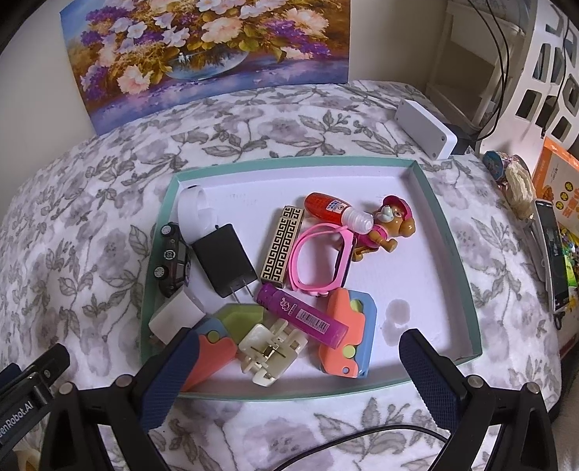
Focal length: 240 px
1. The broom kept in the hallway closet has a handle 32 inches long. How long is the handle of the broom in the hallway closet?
The broom's handle is 32 inches long.
2. how far away is the point at pixel (271, 347) from the spot at pixel (271, 431)
Report lengths in mm. Reply in plain English.
About 83 mm apart.
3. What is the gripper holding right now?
Nothing, its jaws look empty
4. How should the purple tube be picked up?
Grip gently, without squeezing
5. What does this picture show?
A black gripper reaches over a white tray of small assorted items on a table with a floral cloth, with a flower painting behind it.
6. What's the distance to the toy dog at pixel (391, 228) from the camera position (mm)? Reply in plain English.
The depth is 207 mm.
